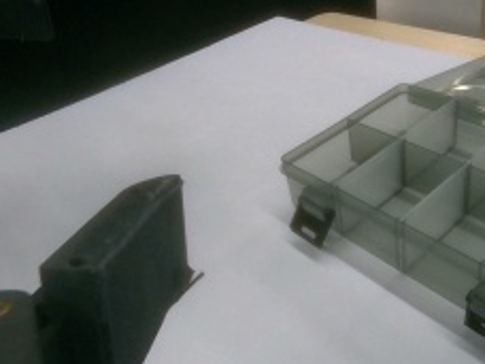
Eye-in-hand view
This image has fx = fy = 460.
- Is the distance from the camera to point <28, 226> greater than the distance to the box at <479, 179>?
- yes
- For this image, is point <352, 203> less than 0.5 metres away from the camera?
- yes
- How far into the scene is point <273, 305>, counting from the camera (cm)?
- 25.9 centimetres
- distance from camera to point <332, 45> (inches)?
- 21.1 inches
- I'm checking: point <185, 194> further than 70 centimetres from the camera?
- no
